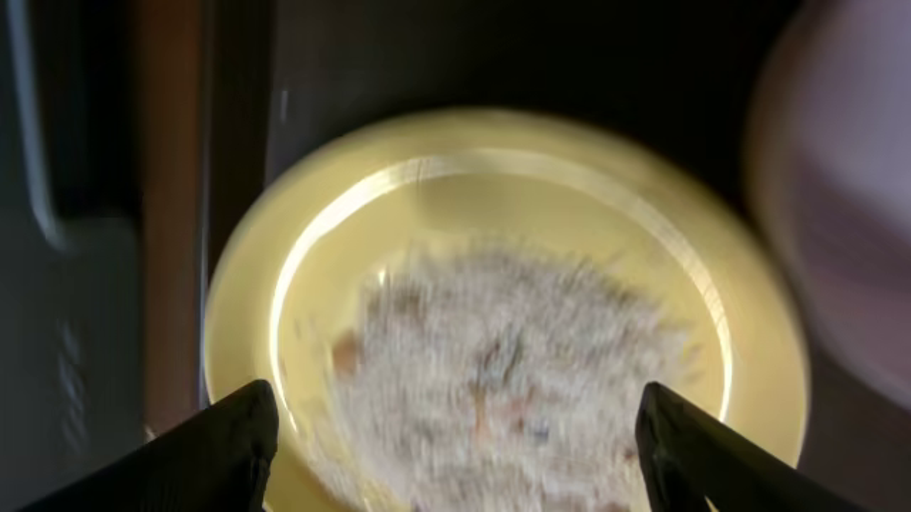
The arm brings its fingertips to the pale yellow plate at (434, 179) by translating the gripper 0.5 centimeters left, 3.4 centimeters up and 6.2 centimeters forward.
